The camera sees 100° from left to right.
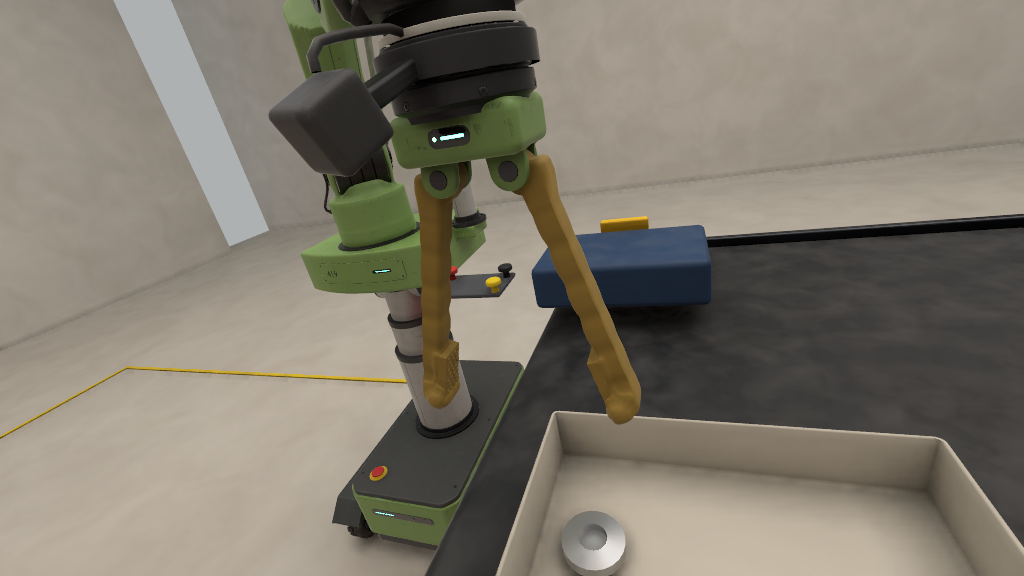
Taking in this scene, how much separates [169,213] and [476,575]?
593.2 centimetres

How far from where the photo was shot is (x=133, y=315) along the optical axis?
12.342ft

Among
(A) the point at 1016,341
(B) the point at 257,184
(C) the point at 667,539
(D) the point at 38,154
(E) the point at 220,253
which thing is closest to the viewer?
(C) the point at 667,539

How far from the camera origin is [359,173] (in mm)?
936

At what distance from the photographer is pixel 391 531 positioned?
1143 mm

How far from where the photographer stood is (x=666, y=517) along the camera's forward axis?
315 mm

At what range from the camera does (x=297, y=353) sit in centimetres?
246.0

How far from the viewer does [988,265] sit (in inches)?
21.21

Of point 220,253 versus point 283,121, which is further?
point 220,253

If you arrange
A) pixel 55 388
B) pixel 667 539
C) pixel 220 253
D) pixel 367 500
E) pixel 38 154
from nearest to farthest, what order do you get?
pixel 667 539, pixel 367 500, pixel 55 388, pixel 38 154, pixel 220 253

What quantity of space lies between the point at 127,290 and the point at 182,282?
0.488 meters

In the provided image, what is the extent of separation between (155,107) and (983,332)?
6.393 meters

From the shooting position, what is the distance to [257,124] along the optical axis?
18.671ft

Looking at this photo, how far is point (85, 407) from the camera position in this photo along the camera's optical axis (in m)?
2.350

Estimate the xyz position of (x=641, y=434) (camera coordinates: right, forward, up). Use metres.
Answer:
(0.105, 0.351, -0.118)

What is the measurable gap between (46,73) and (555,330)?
5715mm

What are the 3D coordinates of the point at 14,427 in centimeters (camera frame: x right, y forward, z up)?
(-263.4, 229.5, -73.8)

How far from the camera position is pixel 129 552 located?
137.8 centimetres

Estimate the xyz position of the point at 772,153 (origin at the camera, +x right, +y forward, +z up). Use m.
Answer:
(2.413, 4.016, 1.246)

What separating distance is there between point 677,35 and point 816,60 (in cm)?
115.2

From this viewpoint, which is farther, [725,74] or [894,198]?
[725,74]

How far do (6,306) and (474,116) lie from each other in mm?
5418

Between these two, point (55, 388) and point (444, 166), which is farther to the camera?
point (55, 388)
